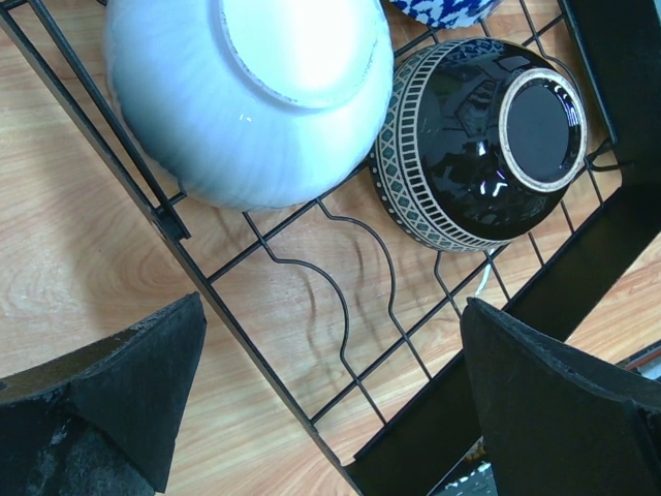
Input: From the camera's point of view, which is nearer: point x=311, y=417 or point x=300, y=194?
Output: point x=300, y=194
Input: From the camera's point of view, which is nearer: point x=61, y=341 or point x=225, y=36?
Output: point x=225, y=36
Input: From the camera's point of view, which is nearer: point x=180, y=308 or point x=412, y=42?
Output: point x=180, y=308
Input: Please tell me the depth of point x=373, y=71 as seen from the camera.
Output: ~6.2 inches
